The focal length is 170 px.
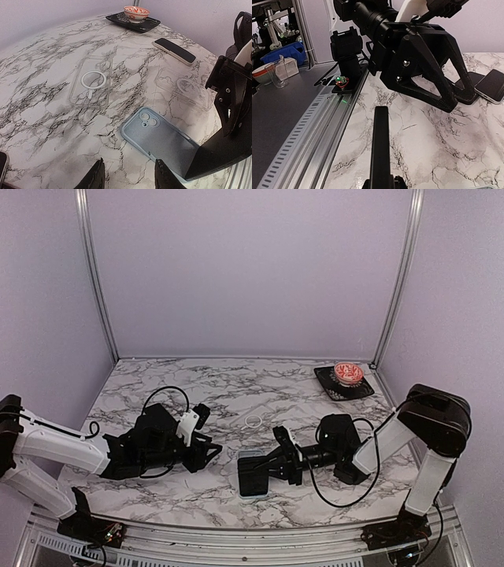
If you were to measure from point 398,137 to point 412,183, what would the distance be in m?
0.09

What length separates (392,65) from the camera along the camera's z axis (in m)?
0.17

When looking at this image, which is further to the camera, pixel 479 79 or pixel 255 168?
pixel 479 79

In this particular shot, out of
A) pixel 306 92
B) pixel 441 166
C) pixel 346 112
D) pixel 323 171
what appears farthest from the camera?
pixel 306 92

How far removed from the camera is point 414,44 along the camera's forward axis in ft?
0.48

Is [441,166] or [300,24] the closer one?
[441,166]

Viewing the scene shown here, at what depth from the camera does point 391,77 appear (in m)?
0.18

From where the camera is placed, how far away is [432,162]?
0.22 m

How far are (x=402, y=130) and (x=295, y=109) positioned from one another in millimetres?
293

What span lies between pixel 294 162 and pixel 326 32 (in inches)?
22.81

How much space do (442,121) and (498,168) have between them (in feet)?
0.44

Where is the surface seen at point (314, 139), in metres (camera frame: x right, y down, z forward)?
(-0.124, 0.085, 0.303)

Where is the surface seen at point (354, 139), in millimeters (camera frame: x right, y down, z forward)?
(-41, 79, 286)

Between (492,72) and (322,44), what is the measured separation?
26.19 inches

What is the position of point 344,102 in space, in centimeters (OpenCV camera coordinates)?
(-8.1, 2.0, 40.4)

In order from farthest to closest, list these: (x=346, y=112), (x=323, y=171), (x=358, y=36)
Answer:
(x=358, y=36) → (x=346, y=112) → (x=323, y=171)

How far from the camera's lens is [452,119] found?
0.943 ft

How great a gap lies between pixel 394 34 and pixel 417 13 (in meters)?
0.04

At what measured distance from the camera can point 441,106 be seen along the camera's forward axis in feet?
0.50

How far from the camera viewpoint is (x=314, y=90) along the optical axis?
1.635 feet

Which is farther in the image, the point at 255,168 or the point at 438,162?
the point at 255,168

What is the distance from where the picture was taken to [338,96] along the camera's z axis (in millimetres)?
439

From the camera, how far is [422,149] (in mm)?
242
